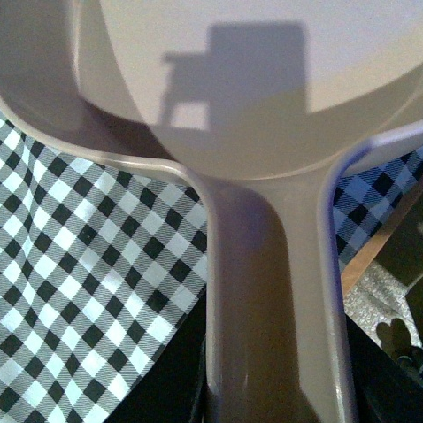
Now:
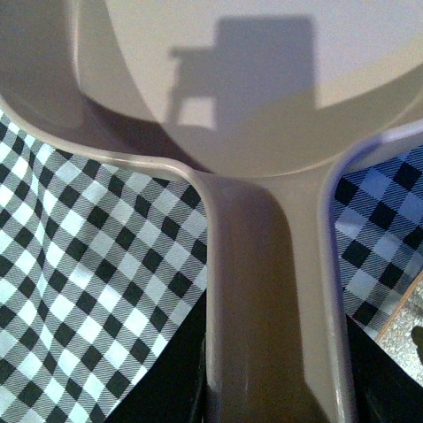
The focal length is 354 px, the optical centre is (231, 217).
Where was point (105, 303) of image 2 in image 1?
[107, 286]
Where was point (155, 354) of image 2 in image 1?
[153, 334]
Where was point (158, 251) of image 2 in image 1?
[160, 240]
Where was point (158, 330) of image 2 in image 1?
[157, 312]
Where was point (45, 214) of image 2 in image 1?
[49, 200]
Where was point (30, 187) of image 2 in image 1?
[33, 173]
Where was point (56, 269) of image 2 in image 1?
[59, 253]
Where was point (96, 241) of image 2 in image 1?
[100, 227]
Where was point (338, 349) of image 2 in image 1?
on the gripper
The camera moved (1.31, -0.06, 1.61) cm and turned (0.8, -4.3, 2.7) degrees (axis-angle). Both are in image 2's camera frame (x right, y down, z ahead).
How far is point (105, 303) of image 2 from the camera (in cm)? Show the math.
Match in image 1: (107, 286)
Lens distortion: small
With the camera's turn undone = (107, 286) rotated by (-0.8, 4.3, -2.7) degrees = (139, 295)
Parallax in x = 139 − 105 = 34 px
Pixels from centre = 139 − 231 = -92 px
Depth = (focal length × move right − pixels from centre × move ahead) ÷ parallax = (354 × 1.31 − (-92) × 1.61) ÷ 34 = (463.74 − (-148.12)) ÷ 34 = 611.86 ÷ 34 = 18.0 cm
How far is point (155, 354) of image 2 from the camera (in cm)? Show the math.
Match in image 1: (153, 334)
Lens distortion: small
With the camera's turn undone = (153, 334) rotated by (-0.8, 4.3, -2.7) degrees = (186, 341)
Parallax in x = 186 − 155 = 31 px
Pixels from centre = 186 − 231 = -45 px
Depth = (focal length × move right − pixels from centre × move ahead) ÷ parallax = (354 × 1.31 − (-45) × 1.61) ÷ 31 = (463.74 − (-72.45)) ÷ 31 = 536.19 ÷ 31 = 17.3 cm
